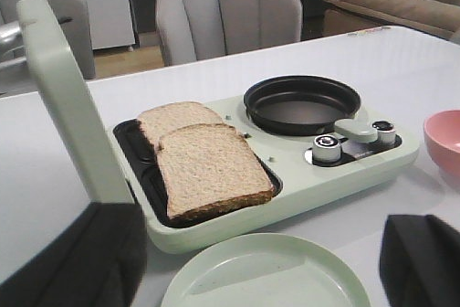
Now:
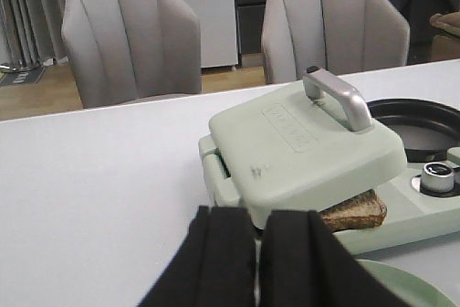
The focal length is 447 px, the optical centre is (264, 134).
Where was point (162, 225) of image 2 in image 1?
[57, 223]
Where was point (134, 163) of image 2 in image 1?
[21, 160]
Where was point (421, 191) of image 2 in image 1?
[312, 163]
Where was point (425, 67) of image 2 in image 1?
[317, 42]
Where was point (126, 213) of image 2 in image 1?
[15, 215]
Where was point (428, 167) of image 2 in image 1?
[318, 140]
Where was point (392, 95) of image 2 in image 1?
[286, 71]
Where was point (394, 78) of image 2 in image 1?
[289, 54]
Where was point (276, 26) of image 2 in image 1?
[169, 5]
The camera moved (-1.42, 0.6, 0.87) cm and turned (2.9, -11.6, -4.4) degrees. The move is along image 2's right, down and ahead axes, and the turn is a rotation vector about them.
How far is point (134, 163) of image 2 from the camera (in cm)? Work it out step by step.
In image 1: (21, 160)
Lens distortion: small
Corrected for the turn = (21, 160) rotated by (-2.9, 11.6, 4.4) degrees = (125, 166)
Disparity in x = 125 - 134 = -9 px, too small to triangulate
Estimated depth: about 69.3 cm
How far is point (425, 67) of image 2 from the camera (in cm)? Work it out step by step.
In image 1: (317, 42)
Lens distortion: small
Corrected for the turn = (317, 42) rotated by (-2.9, 11.6, 4.4) degrees = (418, 70)
Disparity in x = 418 - 425 = -7 px, too small to triangulate
Estimated depth: about 105.7 cm
